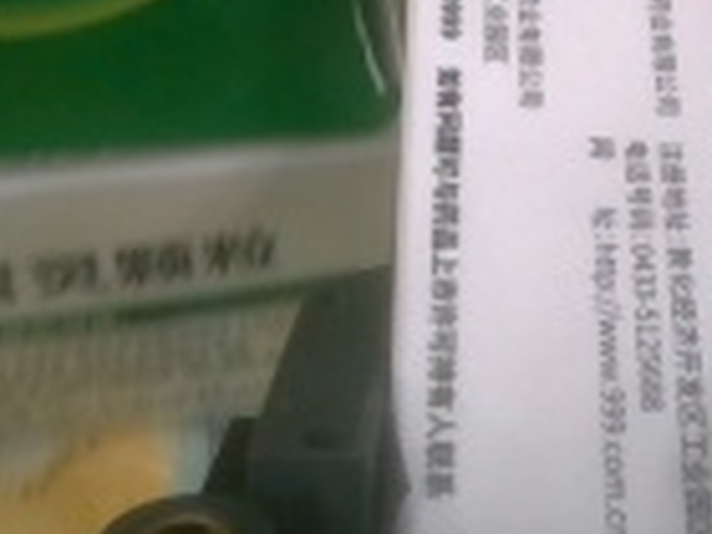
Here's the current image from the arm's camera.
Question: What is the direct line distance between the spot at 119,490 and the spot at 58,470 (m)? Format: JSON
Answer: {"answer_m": 0.010}

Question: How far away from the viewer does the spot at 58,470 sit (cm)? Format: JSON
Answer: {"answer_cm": 16.9}

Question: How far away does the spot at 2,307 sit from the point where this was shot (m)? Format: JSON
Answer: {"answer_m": 0.130}

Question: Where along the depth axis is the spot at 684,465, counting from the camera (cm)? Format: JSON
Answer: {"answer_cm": 7.4}

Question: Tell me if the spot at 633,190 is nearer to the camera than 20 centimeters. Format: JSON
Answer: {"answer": true}

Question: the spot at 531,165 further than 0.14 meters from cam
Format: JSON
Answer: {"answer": false}

